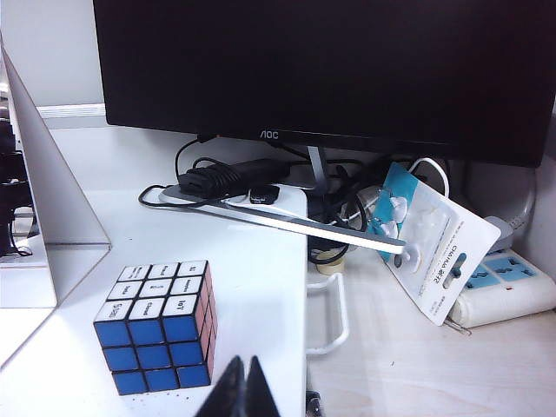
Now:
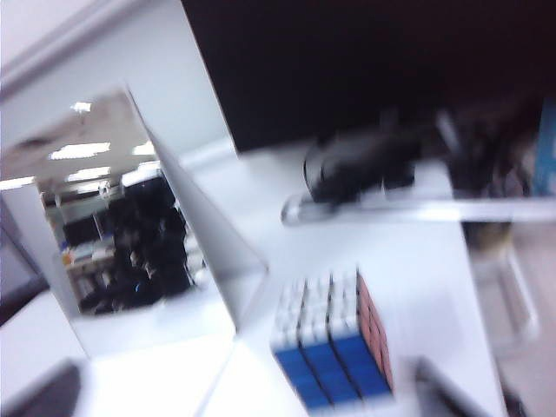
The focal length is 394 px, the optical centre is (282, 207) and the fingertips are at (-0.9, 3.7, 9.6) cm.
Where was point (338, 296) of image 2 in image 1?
[181, 284]
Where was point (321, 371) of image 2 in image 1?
[143, 352]
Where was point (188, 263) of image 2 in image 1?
[14, 224]
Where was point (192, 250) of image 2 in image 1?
[24, 212]
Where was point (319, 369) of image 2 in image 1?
[141, 351]
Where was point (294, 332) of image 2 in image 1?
[125, 314]
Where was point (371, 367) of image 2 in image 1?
[195, 353]
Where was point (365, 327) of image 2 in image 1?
[200, 313]
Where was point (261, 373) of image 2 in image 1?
[75, 352]
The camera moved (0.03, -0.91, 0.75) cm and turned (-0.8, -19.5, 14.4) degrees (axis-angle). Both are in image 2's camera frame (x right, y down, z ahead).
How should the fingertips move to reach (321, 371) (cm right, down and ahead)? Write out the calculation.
In image 1: (143, 352)
Lens distortion: small
Corrected for the turn = (143, 352) rotated by (0.8, 19.5, -14.4) degrees = (319, 352)
Shift in y = 352 - 371 = -19 px
Pixels from centre = 352 - 207 = 145 px
Depth = (focal length × move down - pixels from centre × move ahead) / shift = (394 × (-0.91) - 145 × 0.75) / (-19) = (-358.54 - 108.75) / (-19) = -467.29 / (-19) = 24.6 cm
Right of the camera = (x - centre x) × depth / focal length = (321 - 282) × 24.6 / 394 = 2.4 cm
Down from the camera = (y - centre y) × depth / focal length = (371 - 207) × 24.6 / 394 = 10.2 cm
Offset = (right, down, depth) - fingertips = (2.4, 10.2, 24.6) - (-0.9, 3.7, 9.6) = (3.3, 6.5, 15.0) cm
Between the fingers? no
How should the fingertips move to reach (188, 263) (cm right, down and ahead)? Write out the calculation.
In image 1: (14, 224)
Lens distortion: small
Corrected for the turn = (14, 224) rotated by (0.8, 19.5, -14.4) degrees = (187, 258)
Shift in y = 258 - 263 = -5 px, too small to triangulate
Estimated depth ≈ 35.3 cm
Right of the camera = (x - centre x) × depth / focal length = (188 - 282) × 35.3 / 394 = -8.4 cm
Down from the camera = (y - centre y) × depth / focal length = (263 - 207) × 35.3 / 394 = 5.0 cm
Offset = (right, down, depth) - fingertips = (-8.4, 5.0, 35.3) - (-0.9, 3.7, 9.6) = (-7.5, 1.3, 25.7) cm
Between the fingers? no
